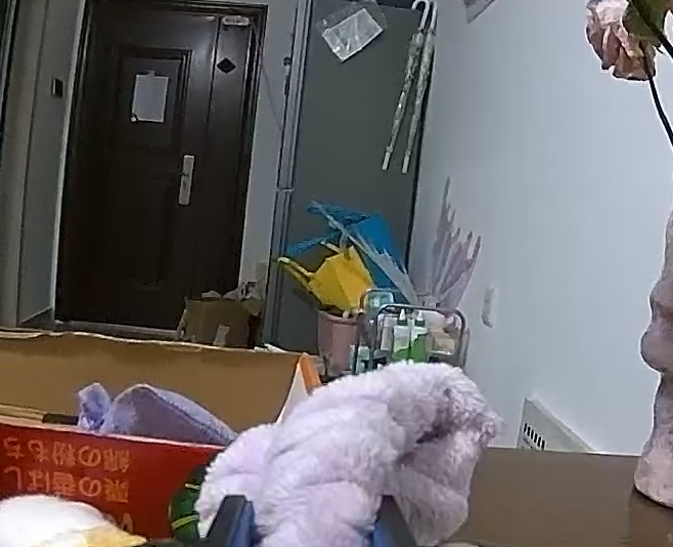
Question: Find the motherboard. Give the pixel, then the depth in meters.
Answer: No motherboard in this image.

Question: Say which is nearer to the lens: the point at (448, 157) or the fluffy lilac cloth at pixel (359, 467).
Answer: The fluffy lilac cloth at pixel (359, 467).

